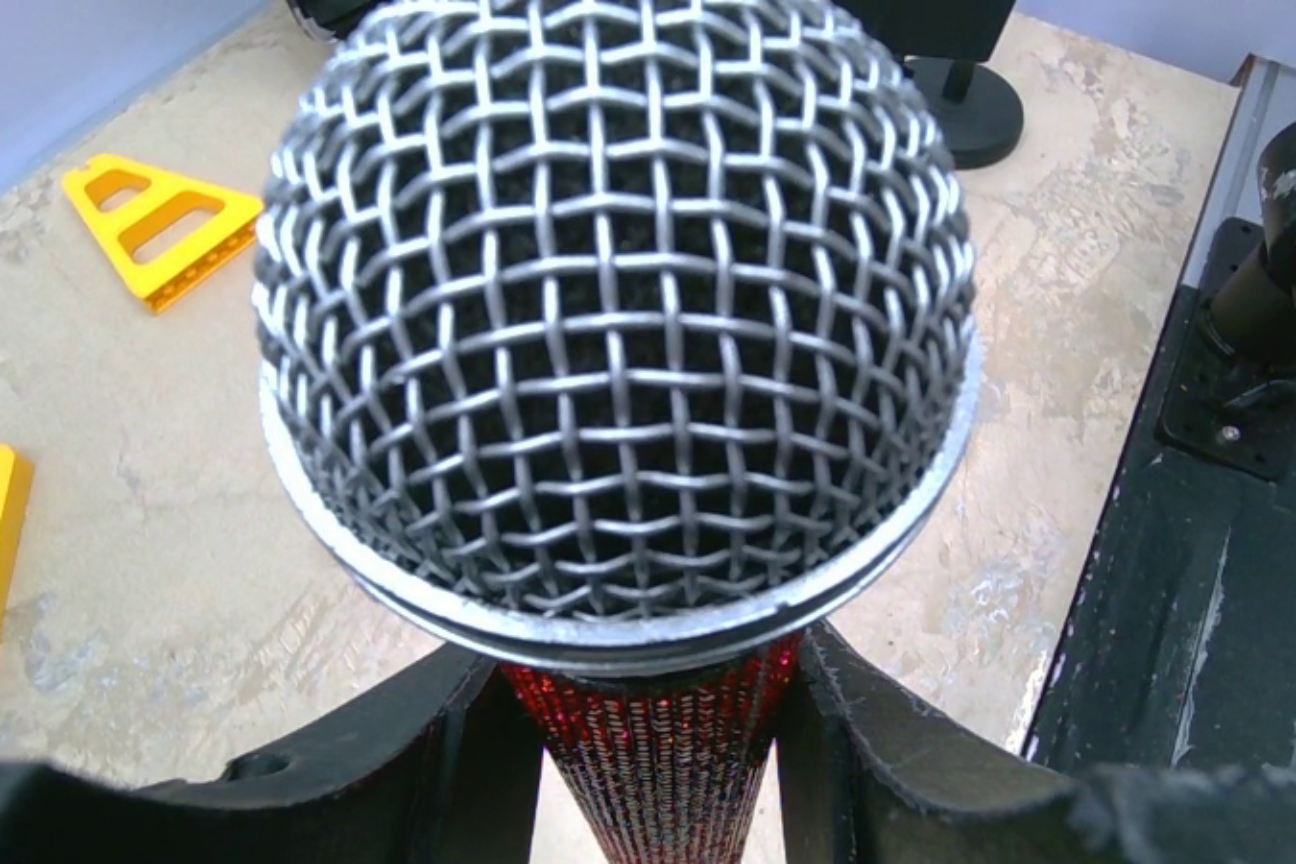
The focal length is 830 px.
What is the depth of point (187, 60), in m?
0.610
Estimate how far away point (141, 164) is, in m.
0.530
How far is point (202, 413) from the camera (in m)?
0.459
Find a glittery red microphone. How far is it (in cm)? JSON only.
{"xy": [617, 331], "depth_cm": 5.3}
